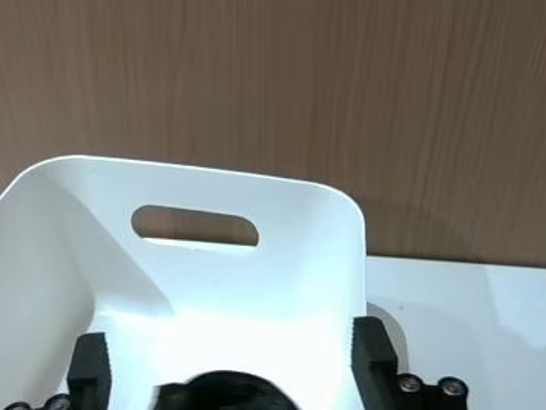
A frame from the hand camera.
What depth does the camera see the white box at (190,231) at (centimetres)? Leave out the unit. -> 46.7
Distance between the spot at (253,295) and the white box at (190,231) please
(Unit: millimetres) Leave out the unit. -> 99
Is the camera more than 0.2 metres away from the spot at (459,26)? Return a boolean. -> true
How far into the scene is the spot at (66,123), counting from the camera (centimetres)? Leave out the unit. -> 41.4
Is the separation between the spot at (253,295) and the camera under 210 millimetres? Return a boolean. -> false
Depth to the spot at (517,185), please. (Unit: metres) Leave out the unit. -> 0.430
